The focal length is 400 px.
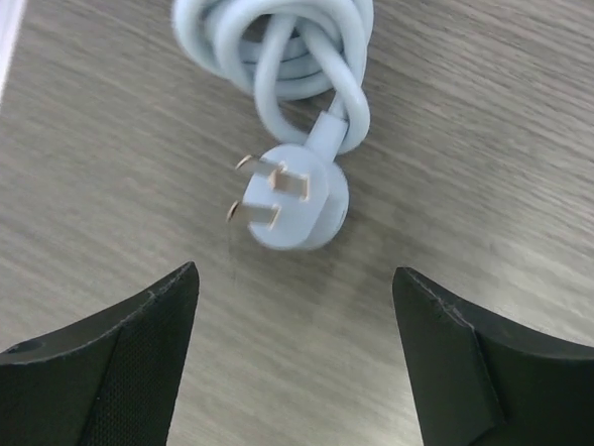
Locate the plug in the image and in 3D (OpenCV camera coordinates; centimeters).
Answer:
[291, 206], at (-0.2, -0.5, 13.0)

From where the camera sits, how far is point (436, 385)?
104 millimetres

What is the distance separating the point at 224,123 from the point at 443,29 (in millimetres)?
88

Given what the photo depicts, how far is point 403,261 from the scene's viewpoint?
0.15m

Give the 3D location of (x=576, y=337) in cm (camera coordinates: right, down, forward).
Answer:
(10.7, 4.4, 14.6)

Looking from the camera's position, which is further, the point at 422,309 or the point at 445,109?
the point at 445,109

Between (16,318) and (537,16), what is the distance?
0.26 metres

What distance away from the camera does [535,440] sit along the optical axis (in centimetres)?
6.4

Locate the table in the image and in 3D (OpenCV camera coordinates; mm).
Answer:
(509, 133), at (77, -32, 140)

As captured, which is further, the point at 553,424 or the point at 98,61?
the point at 98,61

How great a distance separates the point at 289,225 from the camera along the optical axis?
13.1cm

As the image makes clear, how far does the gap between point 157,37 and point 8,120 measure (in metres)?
0.08

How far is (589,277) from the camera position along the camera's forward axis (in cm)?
14.2

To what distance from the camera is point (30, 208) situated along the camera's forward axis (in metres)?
0.18

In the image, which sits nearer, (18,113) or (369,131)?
(369,131)

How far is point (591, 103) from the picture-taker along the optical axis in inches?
5.22

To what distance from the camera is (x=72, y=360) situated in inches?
2.69

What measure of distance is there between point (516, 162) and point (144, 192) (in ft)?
0.49

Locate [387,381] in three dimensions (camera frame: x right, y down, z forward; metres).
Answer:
(0.038, 0.067, 0.165)
